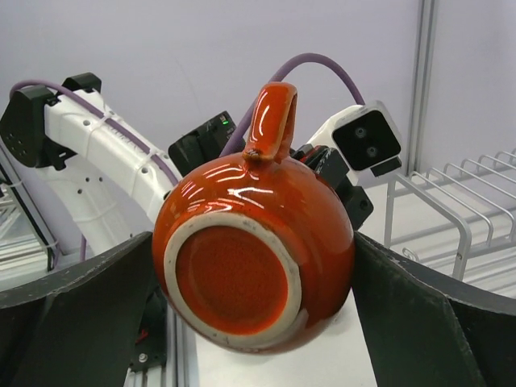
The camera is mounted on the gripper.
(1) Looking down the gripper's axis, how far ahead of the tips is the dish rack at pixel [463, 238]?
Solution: 10.4 cm.
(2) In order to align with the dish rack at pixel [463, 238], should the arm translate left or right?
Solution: Right.
